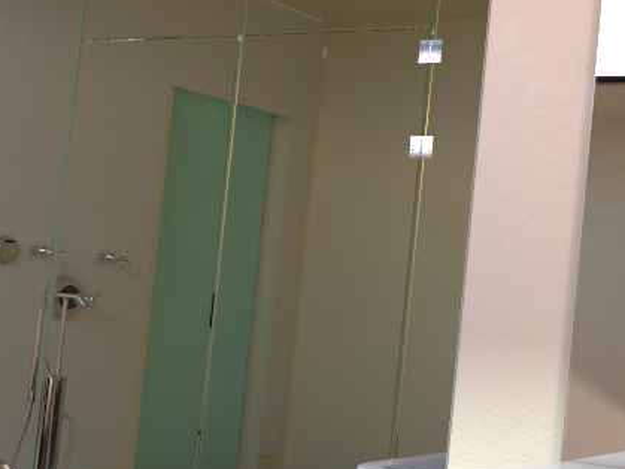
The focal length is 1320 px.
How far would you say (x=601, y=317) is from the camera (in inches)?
90.2

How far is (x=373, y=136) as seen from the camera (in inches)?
151

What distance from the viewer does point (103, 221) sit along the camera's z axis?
4392 mm

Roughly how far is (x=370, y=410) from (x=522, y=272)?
145 cm

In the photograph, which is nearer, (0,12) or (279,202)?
(279,202)

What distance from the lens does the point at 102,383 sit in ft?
14.2

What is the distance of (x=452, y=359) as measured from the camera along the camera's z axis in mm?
3631

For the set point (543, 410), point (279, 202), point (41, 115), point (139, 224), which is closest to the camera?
point (543, 410)

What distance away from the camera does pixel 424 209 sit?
3726 mm

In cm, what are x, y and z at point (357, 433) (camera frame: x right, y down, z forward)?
(13, 57, 378)

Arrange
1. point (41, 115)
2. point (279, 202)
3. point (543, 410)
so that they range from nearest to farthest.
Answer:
point (543, 410) < point (279, 202) < point (41, 115)

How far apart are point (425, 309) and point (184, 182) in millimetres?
969

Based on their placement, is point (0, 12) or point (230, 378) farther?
point (0, 12)

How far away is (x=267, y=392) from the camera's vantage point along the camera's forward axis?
13.0 feet

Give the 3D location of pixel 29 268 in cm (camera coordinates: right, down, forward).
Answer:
(-96, 11, 456)

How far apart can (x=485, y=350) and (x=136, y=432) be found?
2053 millimetres

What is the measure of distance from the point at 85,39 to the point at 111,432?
1.32m

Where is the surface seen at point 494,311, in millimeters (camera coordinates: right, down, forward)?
(336, 142, 2424)

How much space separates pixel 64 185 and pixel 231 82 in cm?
74

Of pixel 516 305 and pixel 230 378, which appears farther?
pixel 230 378

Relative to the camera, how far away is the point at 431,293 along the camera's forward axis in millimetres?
3686

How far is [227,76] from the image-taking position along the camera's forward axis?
4.17m

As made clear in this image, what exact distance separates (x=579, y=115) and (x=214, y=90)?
6.57 ft
